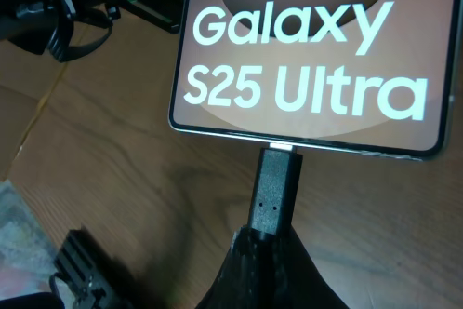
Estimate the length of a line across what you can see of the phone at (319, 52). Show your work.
Actual size ≈ 7.5 cm
Edge pixels: (180, 37), (455, 68)
Size in pixels = √((455 − 180)² + (68 − 37)²) = 277 px
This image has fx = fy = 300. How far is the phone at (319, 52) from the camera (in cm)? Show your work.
Distance from the camera = focal length × actual size ÷ size in pixels = 300 × 7.5 ÷ 277 = 8.1 cm
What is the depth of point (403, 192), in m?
0.29
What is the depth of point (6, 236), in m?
0.77
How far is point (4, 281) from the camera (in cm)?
81.0
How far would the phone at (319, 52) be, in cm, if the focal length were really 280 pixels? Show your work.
Distance from the camera = focal length × actual size ÷ size in pixels = 280 × 7.5 ÷ 277 = 7.6 cm
